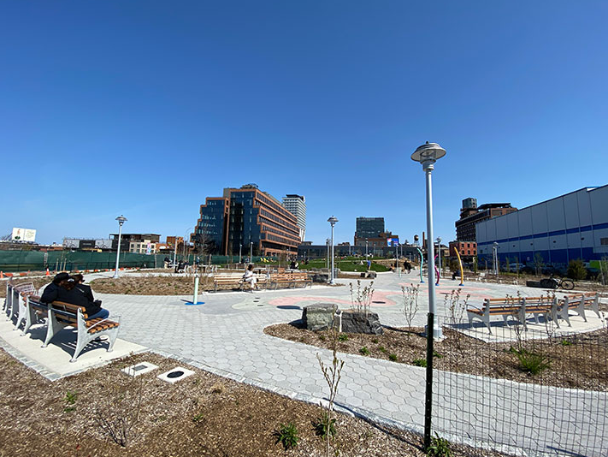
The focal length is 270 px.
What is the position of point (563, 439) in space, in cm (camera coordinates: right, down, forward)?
(267, 218, 275)

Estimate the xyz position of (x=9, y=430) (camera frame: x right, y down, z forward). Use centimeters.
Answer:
(-296, 204, 273)

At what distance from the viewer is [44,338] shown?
18.9 ft

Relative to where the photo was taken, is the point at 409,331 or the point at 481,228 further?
the point at 481,228

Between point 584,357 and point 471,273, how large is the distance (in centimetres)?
3783

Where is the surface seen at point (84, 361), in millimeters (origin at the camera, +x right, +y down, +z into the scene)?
(-3653, 2229, 4509)

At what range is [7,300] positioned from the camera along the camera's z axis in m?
7.83

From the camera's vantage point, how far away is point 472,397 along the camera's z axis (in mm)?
3579

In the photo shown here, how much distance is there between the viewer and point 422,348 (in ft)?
17.8

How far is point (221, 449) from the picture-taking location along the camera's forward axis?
2.46 m

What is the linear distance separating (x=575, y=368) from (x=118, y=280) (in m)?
22.8

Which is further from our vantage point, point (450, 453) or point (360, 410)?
point (360, 410)

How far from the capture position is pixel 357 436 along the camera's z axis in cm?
272

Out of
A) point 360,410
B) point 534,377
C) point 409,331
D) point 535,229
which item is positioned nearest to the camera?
point 360,410

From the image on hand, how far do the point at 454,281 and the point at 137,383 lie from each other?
2745 centimetres

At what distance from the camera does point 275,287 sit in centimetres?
1534

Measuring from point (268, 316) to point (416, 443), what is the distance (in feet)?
20.1

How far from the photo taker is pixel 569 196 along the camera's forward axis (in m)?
43.0

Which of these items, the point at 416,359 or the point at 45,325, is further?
the point at 45,325

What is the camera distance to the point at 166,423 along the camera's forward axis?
286 cm

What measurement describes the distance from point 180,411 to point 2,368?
3498 mm

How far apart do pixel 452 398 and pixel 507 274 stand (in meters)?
39.1

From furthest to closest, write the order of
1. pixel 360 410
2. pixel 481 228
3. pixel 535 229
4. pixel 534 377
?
pixel 481 228 → pixel 535 229 → pixel 534 377 → pixel 360 410
